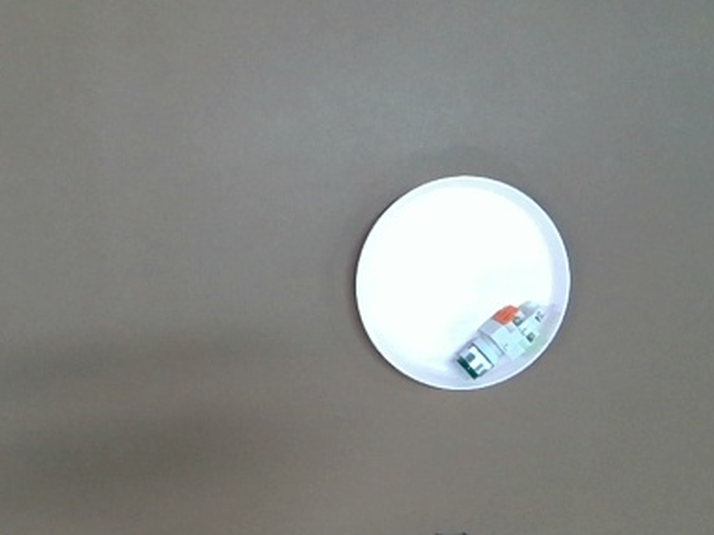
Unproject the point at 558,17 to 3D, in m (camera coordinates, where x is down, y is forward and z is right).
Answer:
(-0.214, 0.647, 0.170)

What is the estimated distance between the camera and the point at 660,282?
0.675 meters

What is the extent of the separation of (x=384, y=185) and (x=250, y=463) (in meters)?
0.276

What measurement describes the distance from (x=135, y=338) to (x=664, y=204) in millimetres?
482

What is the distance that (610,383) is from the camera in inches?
26.64

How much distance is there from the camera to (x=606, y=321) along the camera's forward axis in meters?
0.672

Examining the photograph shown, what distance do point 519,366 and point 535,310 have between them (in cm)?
5.1

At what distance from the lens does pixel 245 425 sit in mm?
640

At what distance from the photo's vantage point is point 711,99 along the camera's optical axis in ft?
2.191

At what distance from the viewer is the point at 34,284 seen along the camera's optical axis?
60.9 cm

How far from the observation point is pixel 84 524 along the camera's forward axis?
2.064ft

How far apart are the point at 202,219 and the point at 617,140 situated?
1.210 ft

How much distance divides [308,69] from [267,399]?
292 millimetres

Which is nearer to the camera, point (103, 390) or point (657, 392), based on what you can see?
point (103, 390)

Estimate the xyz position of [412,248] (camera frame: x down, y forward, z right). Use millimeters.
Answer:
(-16, 641, 47)

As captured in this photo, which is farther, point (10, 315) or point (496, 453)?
point (496, 453)

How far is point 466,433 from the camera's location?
26.16 inches

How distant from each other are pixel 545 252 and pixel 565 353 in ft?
0.309

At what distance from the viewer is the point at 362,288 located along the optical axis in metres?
0.633

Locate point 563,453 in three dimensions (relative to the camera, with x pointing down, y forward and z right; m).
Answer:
(0.170, 0.676, 0.186)
